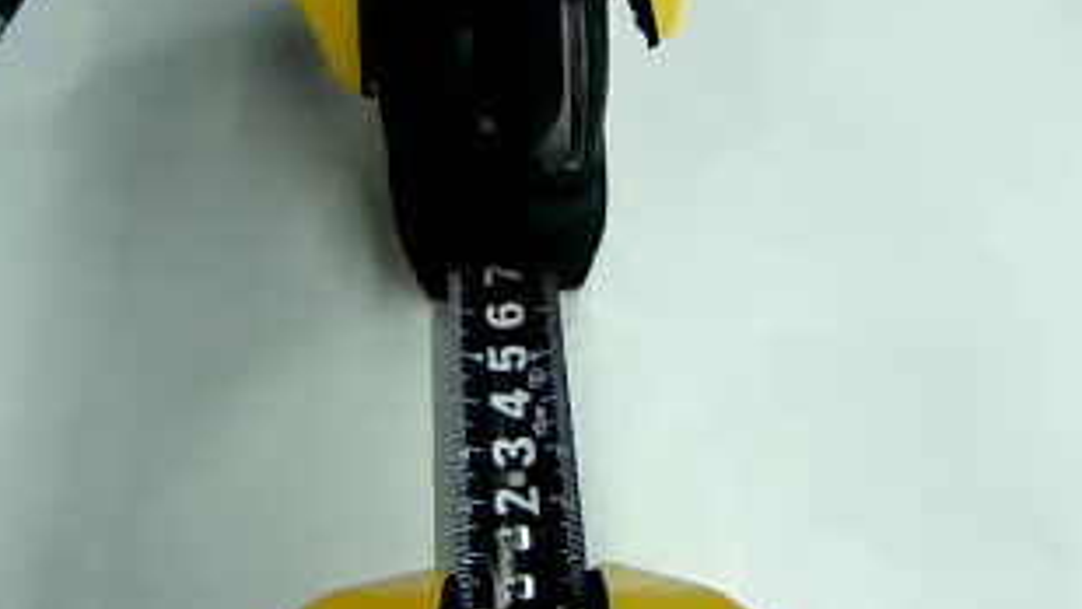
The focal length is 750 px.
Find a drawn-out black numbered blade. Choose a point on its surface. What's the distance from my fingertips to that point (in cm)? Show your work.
Where the fingertips would meet: pixel (523, 566), depth ≈ 12.5 cm
Drawn-out black numbered blade: pixel (516, 484), depth ≈ 13.0 cm
Ahead = object depth - fingertip depth = 13.0 - 12.5 = 0.5 cm
Right of the fingertips ≈ -0.1 cm
Down from the fingertips ≈ -1.5 cm
Distance = √(ahead² + right² + down²) = √(0.5² + (-0.1)² + (-1.5)²) = 1.6 cm
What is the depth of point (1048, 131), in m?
0.194
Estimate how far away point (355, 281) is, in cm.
17.0
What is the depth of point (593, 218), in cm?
14.9
